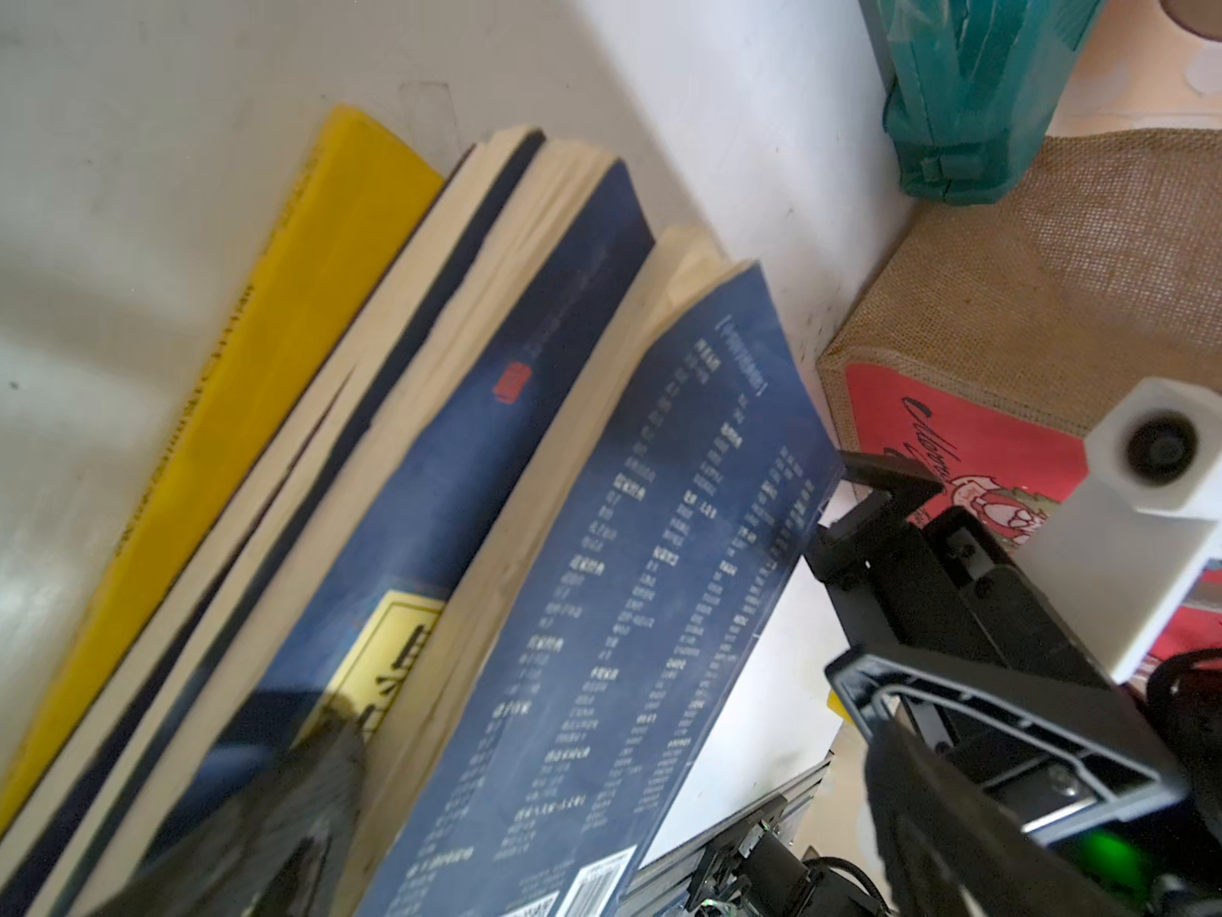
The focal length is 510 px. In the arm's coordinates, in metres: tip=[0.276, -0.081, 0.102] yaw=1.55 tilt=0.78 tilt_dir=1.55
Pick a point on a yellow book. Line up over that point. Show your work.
Yellow book: at (263, 333)
Spot straight below the gripper: (547, 680)
Gap right in the image ≈ -0.022 m
Gap up in the image ≈ 0.063 m
Image right, in the arm's axes = (cos(yaw), sin(yaw)) = (cos(1.55), sin(1.55)) = (0.021, 1.000)
Image up, in the arm's axes = (-sin(yaw), cos(yaw)) = (-1.000, 0.021)
Move = gap right × image right + gap up × image up = -0.022 × (0.021, 1.000) + 0.063 × (-1.000, 0.021) = (-0.063, -0.021) m
Target = tip + move = (0.276, -0.081) + (-0.063, -0.021) = (0.213, -0.102) m
Length of the move = √((-0.063)² + (-0.021)²) = 0.066 m
Lined up before the move (within 0.02 m)? 0.066 ≥ 0.02, so no
